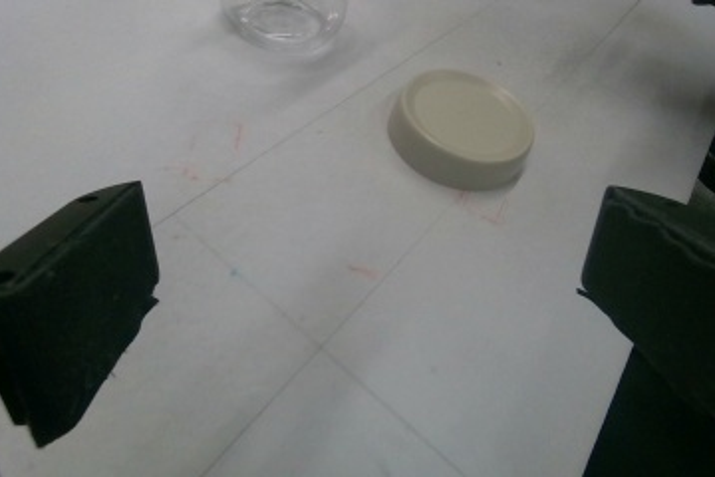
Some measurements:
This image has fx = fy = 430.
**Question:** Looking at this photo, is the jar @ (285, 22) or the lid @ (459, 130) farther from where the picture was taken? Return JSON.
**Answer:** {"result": "jar"}

